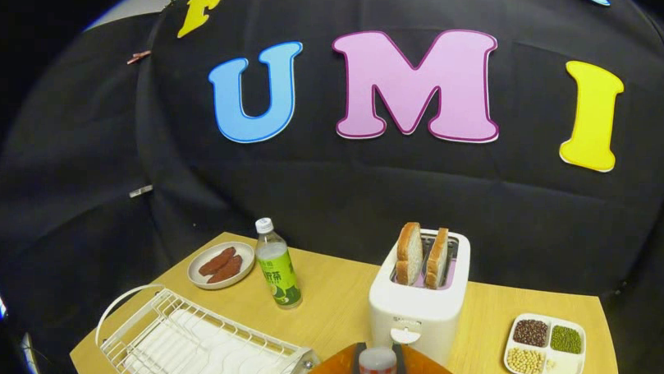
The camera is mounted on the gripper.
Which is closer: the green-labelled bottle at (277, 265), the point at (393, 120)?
green-labelled bottle at (277, 265)
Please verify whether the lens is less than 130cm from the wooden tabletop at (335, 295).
yep
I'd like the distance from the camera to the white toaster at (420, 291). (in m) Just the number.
0.285
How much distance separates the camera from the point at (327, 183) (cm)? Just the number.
67.0
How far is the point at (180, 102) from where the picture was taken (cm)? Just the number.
80.1
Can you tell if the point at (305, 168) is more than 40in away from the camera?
nope
